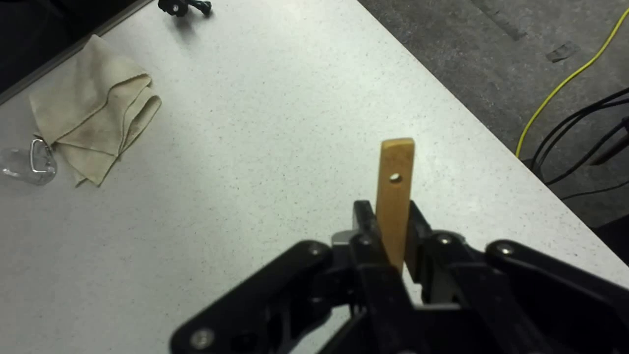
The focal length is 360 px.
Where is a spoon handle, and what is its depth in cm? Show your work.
Position in the image: (394, 194)
Endpoints: (376, 202), (409, 205)
Size in the image = sqrt((409 - 376)**2 + (205 - 202)**2) = 33 px
True size ~ 1.3 cm
Distance from the camera = focal length * true size / size in the image = 360 * 1.3 / 33 = 14.2 cm
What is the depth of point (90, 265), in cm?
39.1
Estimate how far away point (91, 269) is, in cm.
38.9
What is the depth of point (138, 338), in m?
0.348
